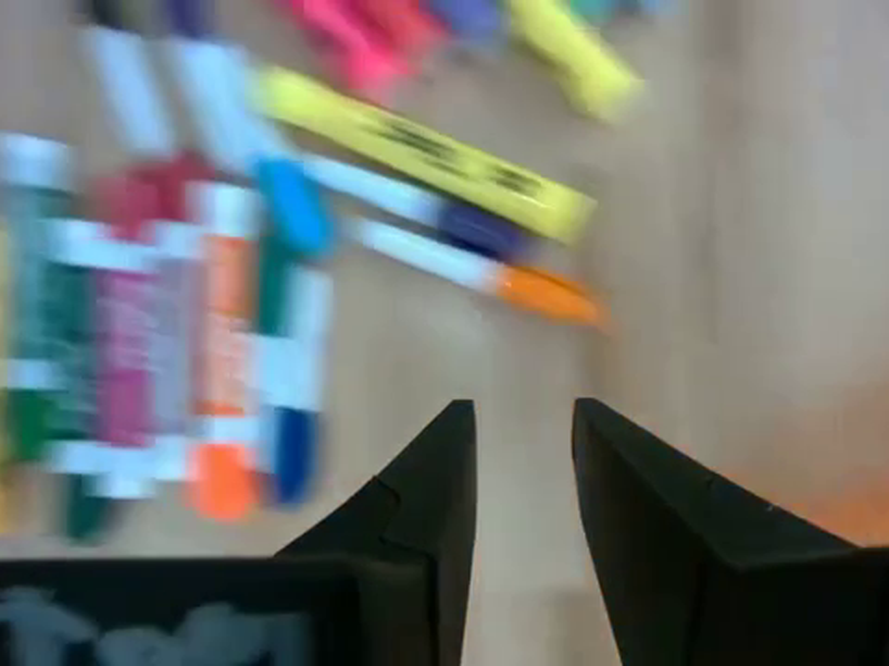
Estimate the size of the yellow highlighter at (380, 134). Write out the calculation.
True size ~ 12.9 cm
Edge pixels: (259, 82), (582, 223)
Size in pixels = sqrt((582 - 259)**2 + (223 - 82)**2) = 352 px
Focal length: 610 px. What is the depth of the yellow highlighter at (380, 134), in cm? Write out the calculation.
Depth = focal length * true size / size in pixels = 610 * 12.9 / 352 = 22.4 cm
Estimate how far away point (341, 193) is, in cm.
22.6
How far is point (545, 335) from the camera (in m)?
0.221
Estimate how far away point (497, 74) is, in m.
0.221
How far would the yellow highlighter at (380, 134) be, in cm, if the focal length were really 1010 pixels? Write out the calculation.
Depth = focal length * true size / size in pixels = 1010 * 12.9 / 352 = 37.0 cm
